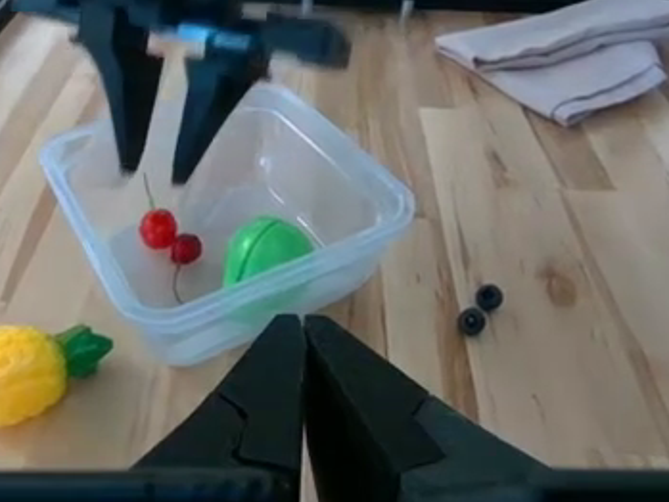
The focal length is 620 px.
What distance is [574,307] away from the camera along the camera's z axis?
0.389 m

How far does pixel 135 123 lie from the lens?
0.335m

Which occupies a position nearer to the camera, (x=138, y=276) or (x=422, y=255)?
(x=138, y=276)

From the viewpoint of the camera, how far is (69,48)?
1.885 ft

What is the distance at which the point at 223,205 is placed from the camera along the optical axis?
427 mm

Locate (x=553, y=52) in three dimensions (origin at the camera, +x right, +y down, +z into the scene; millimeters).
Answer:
(195, -180, 586)

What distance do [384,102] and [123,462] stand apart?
0.370m

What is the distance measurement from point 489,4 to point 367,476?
0.698 m

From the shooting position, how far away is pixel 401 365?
34.5 cm

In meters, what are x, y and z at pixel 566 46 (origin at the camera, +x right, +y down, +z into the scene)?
(0.208, -0.186, 0.589)

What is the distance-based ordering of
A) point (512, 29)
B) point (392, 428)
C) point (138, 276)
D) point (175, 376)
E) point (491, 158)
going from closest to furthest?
point (392, 428), point (175, 376), point (138, 276), point (491, 158), point (512, 29)

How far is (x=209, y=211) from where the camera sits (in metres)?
0.420

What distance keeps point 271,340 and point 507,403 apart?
10.59 inches

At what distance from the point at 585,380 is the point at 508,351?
4.1cm

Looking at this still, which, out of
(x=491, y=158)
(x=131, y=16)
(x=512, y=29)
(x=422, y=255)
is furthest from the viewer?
(x=512, y=29)

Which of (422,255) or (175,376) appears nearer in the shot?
(175,376)

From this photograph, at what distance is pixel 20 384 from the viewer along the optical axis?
0.277 metres

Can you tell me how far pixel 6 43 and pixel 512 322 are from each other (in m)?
0.529

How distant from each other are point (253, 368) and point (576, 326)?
1.089 feet

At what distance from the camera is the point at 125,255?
0.383 meters

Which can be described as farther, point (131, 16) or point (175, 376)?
point (175, 376)

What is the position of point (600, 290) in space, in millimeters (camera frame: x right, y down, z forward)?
(160, 24, 401)

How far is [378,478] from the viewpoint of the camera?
0.065 metres
